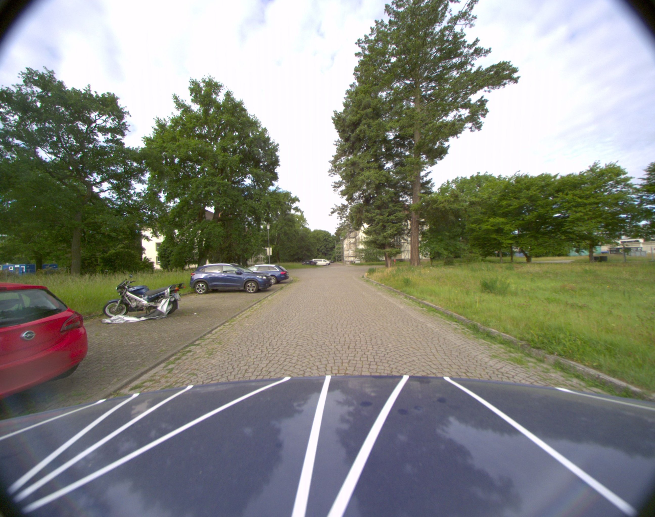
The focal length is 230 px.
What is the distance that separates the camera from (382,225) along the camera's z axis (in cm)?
2332

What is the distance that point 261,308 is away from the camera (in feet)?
28.9

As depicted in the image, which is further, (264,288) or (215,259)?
(215,259)

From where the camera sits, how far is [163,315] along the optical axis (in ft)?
22.1

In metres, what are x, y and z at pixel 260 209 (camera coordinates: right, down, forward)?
(-9.28, -7.02, 31.20)

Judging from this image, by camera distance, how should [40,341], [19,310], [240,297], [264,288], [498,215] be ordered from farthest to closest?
1. [498,215]
2. [264,288]
3. [240,297]
4. [19,310]
5. [40,341]

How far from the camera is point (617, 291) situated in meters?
7.67

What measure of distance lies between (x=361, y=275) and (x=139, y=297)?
1935 cm

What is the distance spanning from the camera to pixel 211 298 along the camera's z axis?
1159 centimetres

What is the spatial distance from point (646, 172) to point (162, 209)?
40.5m

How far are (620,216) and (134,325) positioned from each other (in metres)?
39.6

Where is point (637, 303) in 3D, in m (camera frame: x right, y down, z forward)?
(8.78, 1.20, 6.54)

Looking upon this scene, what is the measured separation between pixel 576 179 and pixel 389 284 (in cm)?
2479

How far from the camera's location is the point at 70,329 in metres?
3.17

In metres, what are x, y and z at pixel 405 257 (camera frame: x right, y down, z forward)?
(19.64, -0.85, 59.17)

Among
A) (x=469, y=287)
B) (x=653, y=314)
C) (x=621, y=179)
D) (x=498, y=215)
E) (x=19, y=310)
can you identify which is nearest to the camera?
(x=19, y=310)

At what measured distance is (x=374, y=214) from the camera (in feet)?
81.8

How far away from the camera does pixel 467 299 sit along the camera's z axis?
7.52 metres

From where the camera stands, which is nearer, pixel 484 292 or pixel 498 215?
pixel 484 292

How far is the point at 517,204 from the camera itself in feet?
83.5

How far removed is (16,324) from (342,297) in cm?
865

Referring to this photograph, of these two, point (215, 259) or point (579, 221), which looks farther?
point (215, 259)

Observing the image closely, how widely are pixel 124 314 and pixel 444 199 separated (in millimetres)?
19667
